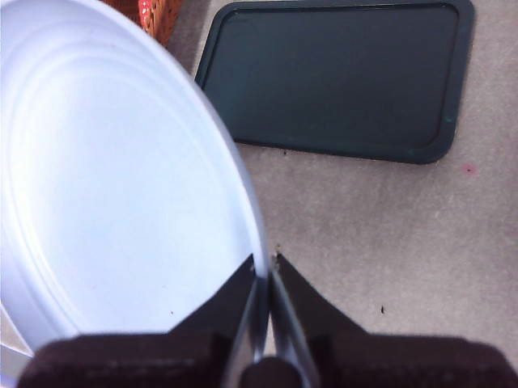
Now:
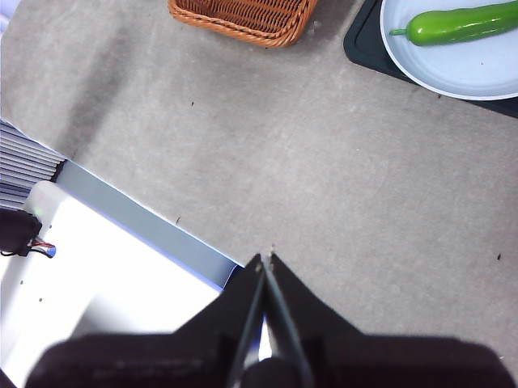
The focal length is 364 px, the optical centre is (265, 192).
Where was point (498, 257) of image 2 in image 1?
[382, 310]
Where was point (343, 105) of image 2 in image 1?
hidden
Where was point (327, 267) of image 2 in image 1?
hidden
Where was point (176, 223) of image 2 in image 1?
hidden
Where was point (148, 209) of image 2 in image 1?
[16, 350]
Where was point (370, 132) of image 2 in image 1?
hidden
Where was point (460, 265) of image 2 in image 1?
hidden
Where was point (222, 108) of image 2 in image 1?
hidden
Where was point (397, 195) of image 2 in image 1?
hidden
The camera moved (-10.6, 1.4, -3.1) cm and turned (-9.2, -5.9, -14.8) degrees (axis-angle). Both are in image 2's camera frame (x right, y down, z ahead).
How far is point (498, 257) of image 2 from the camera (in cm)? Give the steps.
Match in image 1: (382, 310)
Lens distortion: small
With the camera's turn undone = (382, 310) rotated by (9.2, 5.9, 14.8) degrees = (391, 282)
Parallax in x = 391 - 498 = -107 px
Pixels from centre = 391 - 265 = 126 px
Depth = (focal length * move right - pixels from centre * move ahead) / parallax = (364 * (-10.6) - 126 * (-3.1)) / (-107) = (-3858.4 - (-390.6)) / (-107) = -3467.8 / (-107) = 32.4 cm
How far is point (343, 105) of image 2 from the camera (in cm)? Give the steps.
Match in image 1: hidden, so can't triangulate
Depth by eye: about 41.0 cm
